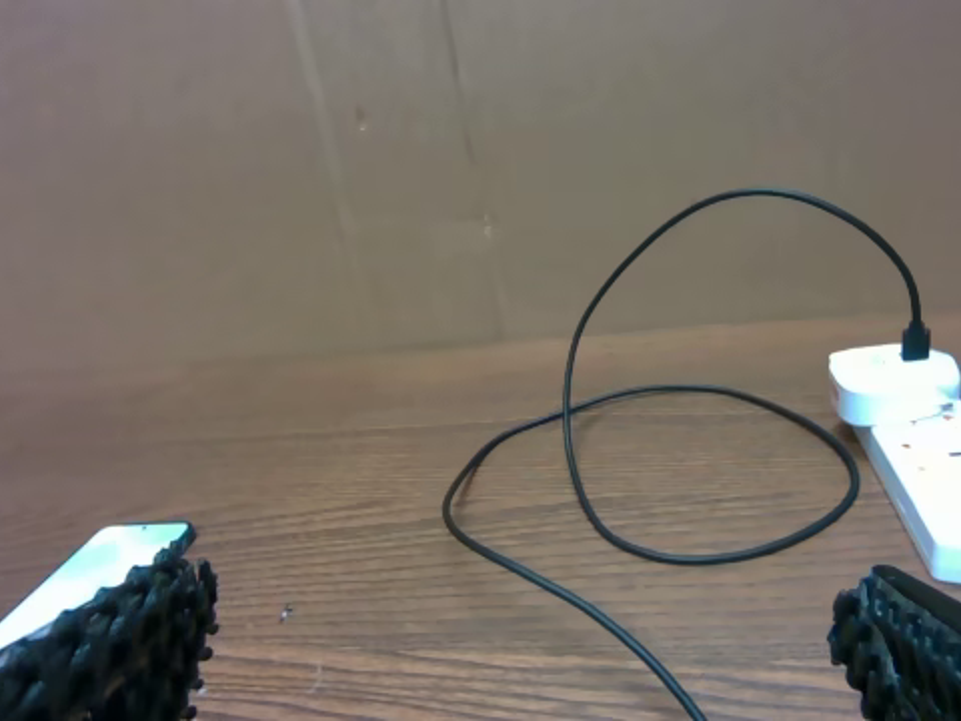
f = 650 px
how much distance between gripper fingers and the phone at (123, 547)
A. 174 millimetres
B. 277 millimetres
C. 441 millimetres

C.

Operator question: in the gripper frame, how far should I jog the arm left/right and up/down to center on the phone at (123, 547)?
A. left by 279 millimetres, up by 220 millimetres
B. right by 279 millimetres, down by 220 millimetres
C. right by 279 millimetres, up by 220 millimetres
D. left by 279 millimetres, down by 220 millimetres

D.

